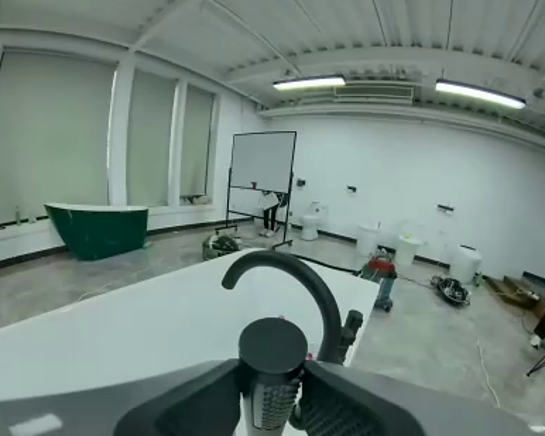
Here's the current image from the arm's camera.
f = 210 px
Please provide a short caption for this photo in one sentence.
A curved faucet stands before a white surface in a spacious room with bathroom fixtures and a wheeled board.

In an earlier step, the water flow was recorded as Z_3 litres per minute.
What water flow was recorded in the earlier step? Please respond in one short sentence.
The recorded water flow was Z_3 litres per minute.

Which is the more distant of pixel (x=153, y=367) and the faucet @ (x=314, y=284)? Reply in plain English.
Pixel (x=153, y=367) is further away.

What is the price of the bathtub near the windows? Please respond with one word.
Unknown

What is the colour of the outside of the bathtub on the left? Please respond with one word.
Green

